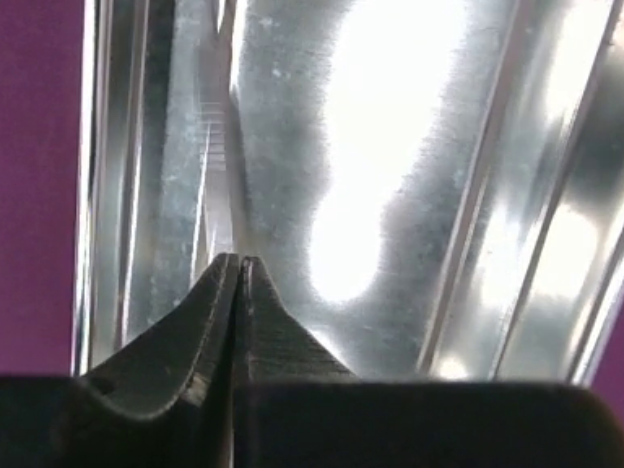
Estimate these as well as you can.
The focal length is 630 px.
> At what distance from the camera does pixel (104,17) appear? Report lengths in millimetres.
The depth is 185 mm.
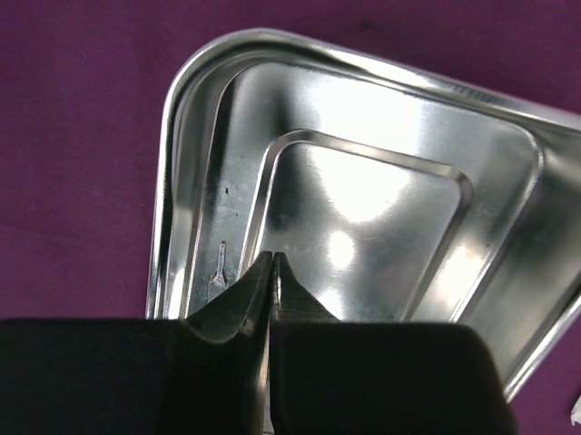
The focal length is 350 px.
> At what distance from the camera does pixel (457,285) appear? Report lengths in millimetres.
The depth is 169 mm.
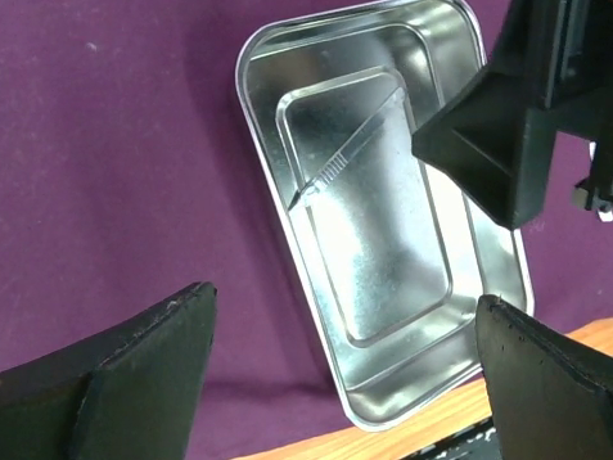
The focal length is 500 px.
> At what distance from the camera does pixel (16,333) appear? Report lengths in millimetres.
The depth is 258 mm.
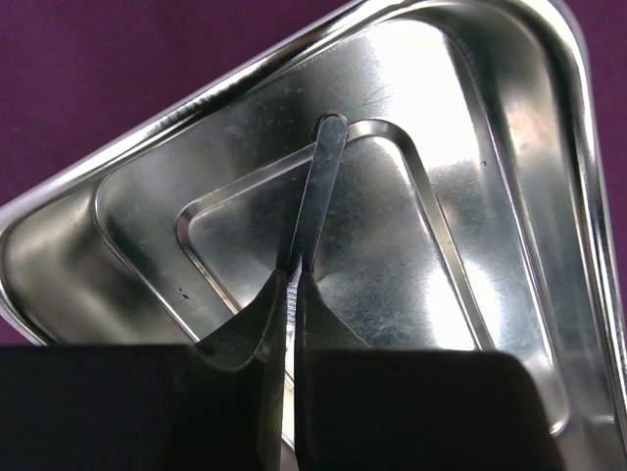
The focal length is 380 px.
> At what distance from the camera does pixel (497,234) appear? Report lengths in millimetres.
The depth is 141 mm.
